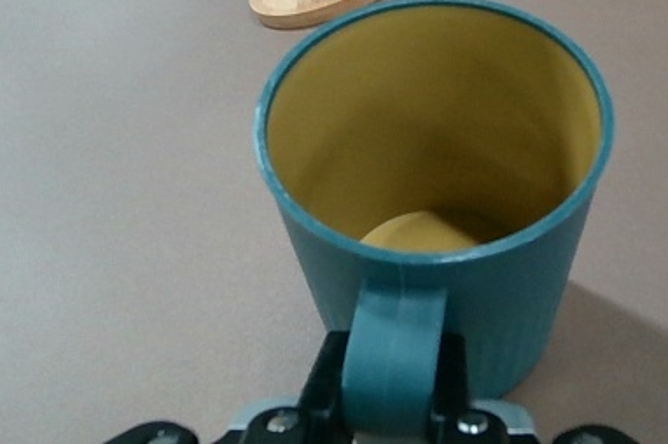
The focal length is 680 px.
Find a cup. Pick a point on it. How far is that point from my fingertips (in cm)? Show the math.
Where the fingertips would meet: pixel (393, 400), depth: about 16.4 cm
Cup: pixel (436, 128), depth: about 20.6 cm
Forward = object depth - fingertip depth = 20.6 - 16.4 = 4.2 cm
Right of the fingertips: about 1.0 cm
Down from the fingertips: about -6.7 cm
Distance = sqrt(forward^2 + right^2 + down^2) = sqrt(4.2^2 + 1.0^2 + (-6.7)^2) = 8.0 cm
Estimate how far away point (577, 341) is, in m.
0.214
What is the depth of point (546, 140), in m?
0.189
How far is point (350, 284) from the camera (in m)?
0.141
